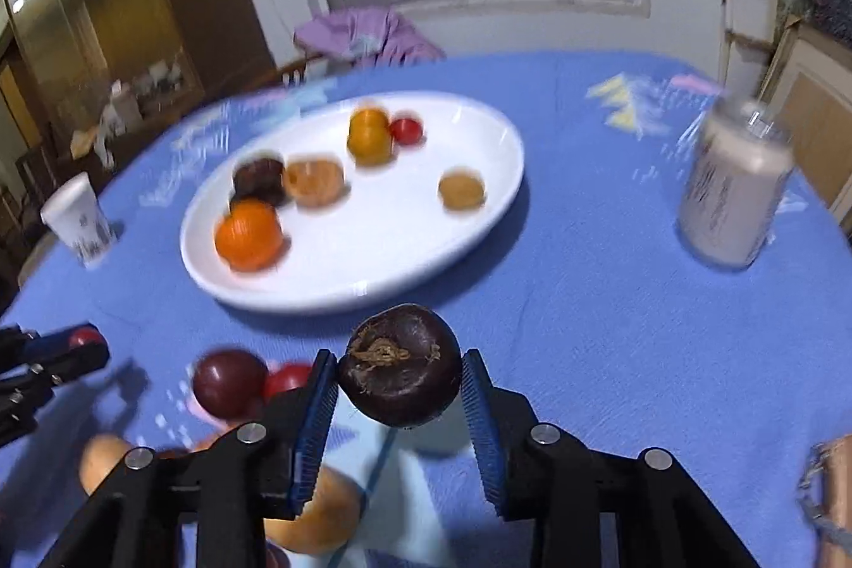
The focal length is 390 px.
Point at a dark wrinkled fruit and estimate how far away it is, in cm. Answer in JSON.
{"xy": [400, 365], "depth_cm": 11.7}
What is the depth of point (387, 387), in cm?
11.3
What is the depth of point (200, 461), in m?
0.070
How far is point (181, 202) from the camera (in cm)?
38.3
